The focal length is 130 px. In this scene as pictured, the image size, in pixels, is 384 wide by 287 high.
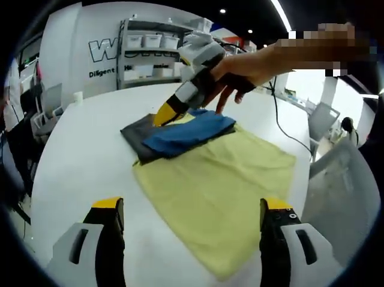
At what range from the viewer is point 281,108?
87.7cm

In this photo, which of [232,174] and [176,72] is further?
[176,72]

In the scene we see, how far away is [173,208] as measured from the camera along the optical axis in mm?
167

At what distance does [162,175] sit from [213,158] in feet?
0.373

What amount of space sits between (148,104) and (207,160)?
404mm

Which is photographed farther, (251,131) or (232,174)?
(251,131)

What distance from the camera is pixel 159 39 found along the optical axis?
155.0 centimetres

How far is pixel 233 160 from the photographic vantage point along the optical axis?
27.3cm

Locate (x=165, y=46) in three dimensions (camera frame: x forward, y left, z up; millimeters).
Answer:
(1716, 501, 1706)

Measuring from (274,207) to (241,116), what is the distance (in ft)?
1.603

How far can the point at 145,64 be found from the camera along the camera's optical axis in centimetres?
218.3

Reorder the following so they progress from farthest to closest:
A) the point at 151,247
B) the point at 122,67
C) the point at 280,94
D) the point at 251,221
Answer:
the point at 280,94 > the point at 122,67 > the point at 251,221 > the point at 151,247

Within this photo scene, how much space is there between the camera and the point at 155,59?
2.244 meters

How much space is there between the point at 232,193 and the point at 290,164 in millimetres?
216

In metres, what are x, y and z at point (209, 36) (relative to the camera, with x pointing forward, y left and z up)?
(0.166, -0.027, 0.190)

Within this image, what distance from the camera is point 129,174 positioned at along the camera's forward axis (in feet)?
0.676

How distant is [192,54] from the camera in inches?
6.89
